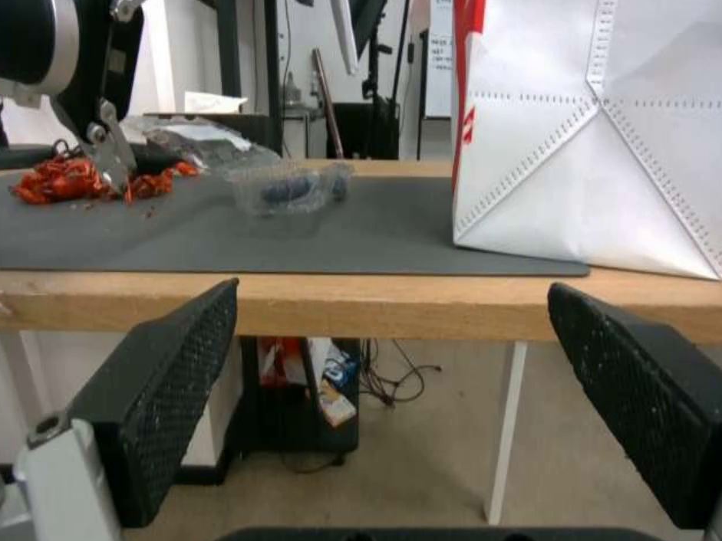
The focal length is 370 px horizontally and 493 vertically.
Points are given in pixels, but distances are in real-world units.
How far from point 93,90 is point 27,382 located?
0.94m

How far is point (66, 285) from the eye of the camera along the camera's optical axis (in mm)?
260

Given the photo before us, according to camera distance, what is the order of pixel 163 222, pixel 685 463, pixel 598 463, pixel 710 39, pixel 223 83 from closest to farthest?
pixel 685 463 < pixel 710 39 < pixel 163 222 < pixel 223 83 < pixel 598 463

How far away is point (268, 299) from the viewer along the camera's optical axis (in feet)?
0.81

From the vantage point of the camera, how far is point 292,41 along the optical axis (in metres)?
2.58

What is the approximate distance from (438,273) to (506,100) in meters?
0.12

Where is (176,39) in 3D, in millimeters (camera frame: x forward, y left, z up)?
(872, 432, 407)

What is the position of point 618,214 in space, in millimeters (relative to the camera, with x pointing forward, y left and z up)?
(293, -203, 33)

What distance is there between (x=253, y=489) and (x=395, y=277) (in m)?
1.00

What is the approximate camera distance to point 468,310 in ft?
0.81

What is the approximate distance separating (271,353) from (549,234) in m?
1.17

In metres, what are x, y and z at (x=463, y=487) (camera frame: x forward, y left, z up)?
(1.121, -0.309, -0.495)

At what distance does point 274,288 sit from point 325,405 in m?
1.05

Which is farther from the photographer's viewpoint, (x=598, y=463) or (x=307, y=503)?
(x=598, y=463)

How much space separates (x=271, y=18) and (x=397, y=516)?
133.7 centimetres

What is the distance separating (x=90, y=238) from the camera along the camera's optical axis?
345 millimetres

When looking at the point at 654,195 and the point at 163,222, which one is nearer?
the point at 654,195

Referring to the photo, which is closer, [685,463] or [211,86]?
[685,463]

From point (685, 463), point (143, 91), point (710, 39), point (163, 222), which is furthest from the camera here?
point (143, 91)

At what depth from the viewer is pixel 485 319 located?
0.25 meters

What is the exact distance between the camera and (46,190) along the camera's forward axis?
1.472ft

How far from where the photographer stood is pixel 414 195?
521mm

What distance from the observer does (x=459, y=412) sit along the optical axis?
137.7 cm
